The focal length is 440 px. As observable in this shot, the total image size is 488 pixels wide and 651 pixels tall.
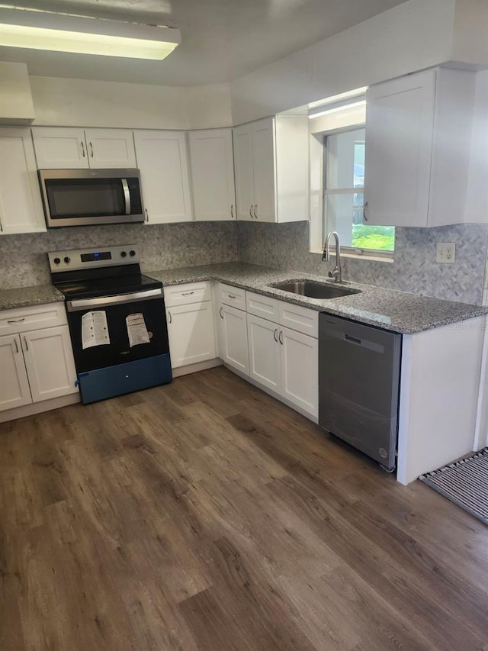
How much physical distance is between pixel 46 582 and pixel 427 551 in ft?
5.37

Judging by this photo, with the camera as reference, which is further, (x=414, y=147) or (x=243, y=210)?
(x=243, y=210)

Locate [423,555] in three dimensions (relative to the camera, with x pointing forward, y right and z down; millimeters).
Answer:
(1893, 771, 985)

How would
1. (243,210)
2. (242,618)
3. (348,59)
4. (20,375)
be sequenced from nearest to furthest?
(242,618), (348,59), (20,375), (243,210)

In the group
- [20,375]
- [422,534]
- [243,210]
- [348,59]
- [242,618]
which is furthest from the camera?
[243,210]

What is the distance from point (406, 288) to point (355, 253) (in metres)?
0.58

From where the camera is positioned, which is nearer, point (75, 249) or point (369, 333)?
point (369, 333)

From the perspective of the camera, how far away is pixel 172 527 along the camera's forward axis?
2143 millimetres

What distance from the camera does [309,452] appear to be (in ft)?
8.82

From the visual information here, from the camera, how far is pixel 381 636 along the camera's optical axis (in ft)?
5.12

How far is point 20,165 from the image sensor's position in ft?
10.5

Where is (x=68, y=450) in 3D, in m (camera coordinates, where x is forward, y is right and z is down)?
(2.86, -1.14, 0.81)

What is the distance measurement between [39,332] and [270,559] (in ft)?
7.39

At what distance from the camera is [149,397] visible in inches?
140

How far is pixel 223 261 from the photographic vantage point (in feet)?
14.8

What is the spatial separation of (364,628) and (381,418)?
1003 millimetres

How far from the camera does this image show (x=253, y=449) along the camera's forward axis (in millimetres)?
2760

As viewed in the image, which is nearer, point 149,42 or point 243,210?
point 149,42

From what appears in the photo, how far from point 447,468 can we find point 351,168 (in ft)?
6.90

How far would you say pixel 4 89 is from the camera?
2.87m

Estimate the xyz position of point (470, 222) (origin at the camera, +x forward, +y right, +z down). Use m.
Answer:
(2.35, 1.21, -0.55)

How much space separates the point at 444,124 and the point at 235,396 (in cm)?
230

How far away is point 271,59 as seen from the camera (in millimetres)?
3027
